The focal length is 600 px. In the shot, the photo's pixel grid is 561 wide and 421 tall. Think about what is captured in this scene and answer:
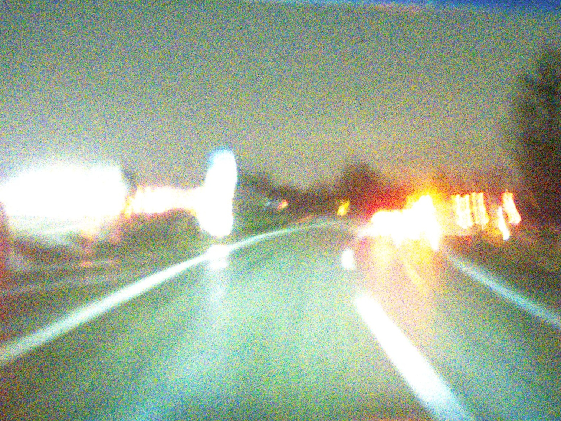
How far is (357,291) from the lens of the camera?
11088 millimetres

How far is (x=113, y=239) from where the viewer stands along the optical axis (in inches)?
2037

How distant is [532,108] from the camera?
101 ft

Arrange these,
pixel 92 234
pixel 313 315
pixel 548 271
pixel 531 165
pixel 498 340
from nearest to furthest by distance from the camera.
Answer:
pixel 498 340
pixel 313 315
pixel 548 271
pixel 531 165
pixel 92 234

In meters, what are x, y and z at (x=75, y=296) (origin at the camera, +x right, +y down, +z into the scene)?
(-3.29, 1.32, 9.85)

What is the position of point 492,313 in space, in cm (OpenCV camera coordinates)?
(330, 153, 917)

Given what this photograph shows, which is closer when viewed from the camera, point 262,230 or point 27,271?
point 27,271

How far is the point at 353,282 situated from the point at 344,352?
19.9ft

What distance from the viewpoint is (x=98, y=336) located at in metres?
6.95

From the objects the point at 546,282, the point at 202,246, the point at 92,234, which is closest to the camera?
the point at 546,282

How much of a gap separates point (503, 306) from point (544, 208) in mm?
30862

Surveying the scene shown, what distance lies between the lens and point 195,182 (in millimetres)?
28124

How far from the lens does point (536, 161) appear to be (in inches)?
1493

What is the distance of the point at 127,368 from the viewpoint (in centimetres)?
576

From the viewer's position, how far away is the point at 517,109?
105ft

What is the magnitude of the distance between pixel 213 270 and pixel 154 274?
12.3 meters

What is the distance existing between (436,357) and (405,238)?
60.0 feet

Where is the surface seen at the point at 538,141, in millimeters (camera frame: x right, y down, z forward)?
(15205, -3871, 34497)

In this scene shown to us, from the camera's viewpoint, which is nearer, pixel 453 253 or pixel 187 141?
pixel 453 253

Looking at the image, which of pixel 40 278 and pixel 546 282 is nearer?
pixel 40 278

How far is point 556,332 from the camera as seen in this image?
7.66 meters

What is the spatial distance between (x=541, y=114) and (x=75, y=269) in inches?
1017

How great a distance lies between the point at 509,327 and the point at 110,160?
47.3 metres
